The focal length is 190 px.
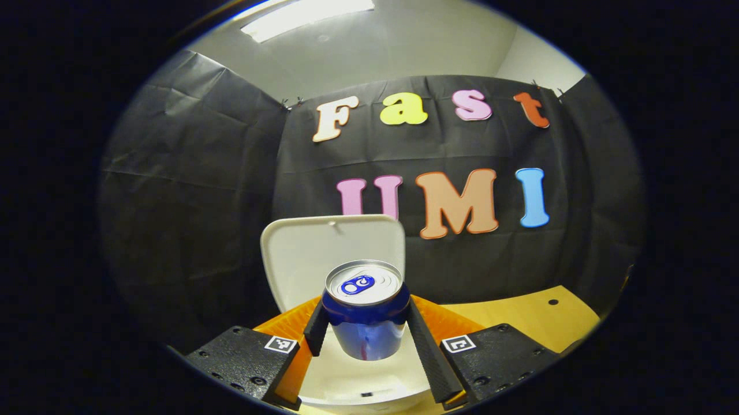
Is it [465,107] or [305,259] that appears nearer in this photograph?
[305,259]

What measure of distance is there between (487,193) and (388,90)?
739 mm

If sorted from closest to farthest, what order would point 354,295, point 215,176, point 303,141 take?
1. point 354,295
2. point 215,176
3. point 303,141

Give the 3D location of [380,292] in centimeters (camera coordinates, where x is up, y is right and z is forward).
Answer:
(-6.0, 0.7, 10.4)

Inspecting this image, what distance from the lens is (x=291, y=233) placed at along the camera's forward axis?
0.213 metres

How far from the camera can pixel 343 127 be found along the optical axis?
0.805 metres

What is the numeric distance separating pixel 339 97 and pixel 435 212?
85.8 cm

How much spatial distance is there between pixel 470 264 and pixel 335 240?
25.49 inches

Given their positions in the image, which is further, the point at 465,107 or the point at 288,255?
the point at 465,107

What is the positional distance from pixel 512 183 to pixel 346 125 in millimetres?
808

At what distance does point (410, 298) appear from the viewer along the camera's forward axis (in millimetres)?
123

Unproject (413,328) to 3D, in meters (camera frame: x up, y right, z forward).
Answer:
(-0.090, 0.029, 0.094)

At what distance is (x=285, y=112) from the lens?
88.3 cm

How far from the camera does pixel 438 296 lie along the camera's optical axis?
0.667 metres

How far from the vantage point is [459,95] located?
0.623 m

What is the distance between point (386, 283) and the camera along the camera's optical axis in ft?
0.368

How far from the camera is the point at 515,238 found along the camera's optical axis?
22.32 inches

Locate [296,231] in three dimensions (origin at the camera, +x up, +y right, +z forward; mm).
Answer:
(-32, -91, 214)

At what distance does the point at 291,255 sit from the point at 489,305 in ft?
2.481

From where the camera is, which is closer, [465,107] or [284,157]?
[465,107]

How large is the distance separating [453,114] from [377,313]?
2.811ft

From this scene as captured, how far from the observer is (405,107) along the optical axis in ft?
2.360

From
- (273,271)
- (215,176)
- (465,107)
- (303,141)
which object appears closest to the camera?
(273,271)
